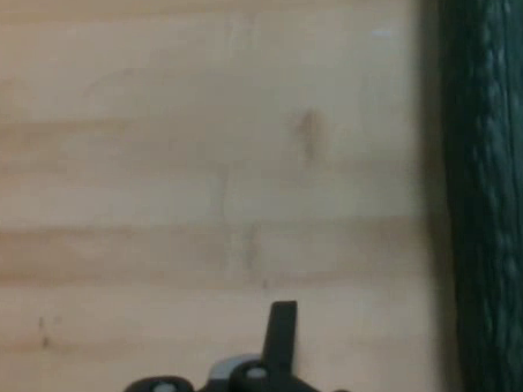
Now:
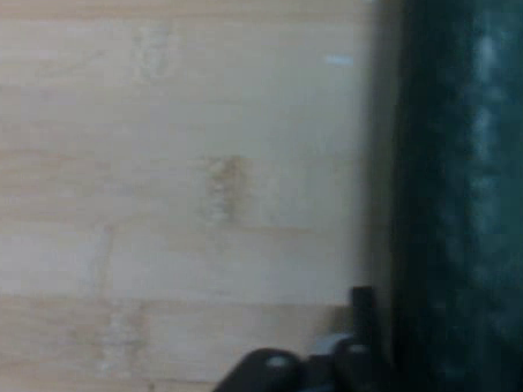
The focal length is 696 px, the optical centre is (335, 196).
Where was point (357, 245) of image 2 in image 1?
[407, 171]
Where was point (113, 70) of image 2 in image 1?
[213, 53]
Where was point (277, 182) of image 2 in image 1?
[344, 129]
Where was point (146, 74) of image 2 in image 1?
[237, 54]
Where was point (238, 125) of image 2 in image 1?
[311, 87]
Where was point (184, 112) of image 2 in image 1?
[269, 81]
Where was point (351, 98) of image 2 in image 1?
[395, 61]
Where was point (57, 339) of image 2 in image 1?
[192, 253]
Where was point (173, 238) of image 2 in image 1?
[270, 175]
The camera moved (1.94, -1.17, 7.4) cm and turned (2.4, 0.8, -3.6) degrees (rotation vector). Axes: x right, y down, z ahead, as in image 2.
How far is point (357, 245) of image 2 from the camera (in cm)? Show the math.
Match in image 1: (407, 171)
Lens distortion: small
Corrected for the turn = (407, 171) rotated by (-2.4, -0.8, 3.6) degrees = (398, 204)
Disparity in x = 398 − 357 = 41 px
Pixels from centre = 398 − 335 = 63 px
Depth = (focal length × move right − pixels from centre × move ahead) ÷ disparity = (696 × 1.94 − 63 × 7.4) ÷ 41 = (1350.24 − 466.2) ÷ 41 = 884.04 ÷ 41 = 21.6 cm
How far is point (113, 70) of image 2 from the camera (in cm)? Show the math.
Match in image 1: (213, 53)
Lens distortion: small
Corrected for the turn = (213, 53) rotated by (-2.4, -0.8, 3.6) degrees = (212, 75)
Disparity in x = 212 − 113 = 99 px
Pixels from centre = 212 − 335 = -123 px
Depth = (focal length × move right − pixels from centre × move ahead) ÷ disparity = (696 × 1.94 − (-123) × 7.4) ÷ 99 = (1350.24 − (-910.2)) ÷ 99 = 2260.44 ÷ 99 = 22.8 cm
